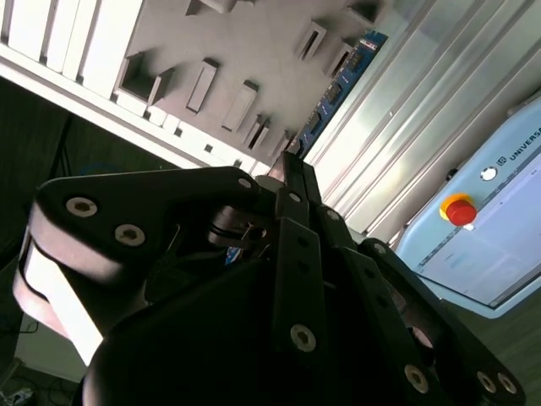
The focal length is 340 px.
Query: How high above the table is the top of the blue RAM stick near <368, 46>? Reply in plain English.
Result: It reaches 22cm.
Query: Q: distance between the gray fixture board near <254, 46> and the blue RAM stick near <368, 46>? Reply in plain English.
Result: Around 21cm.
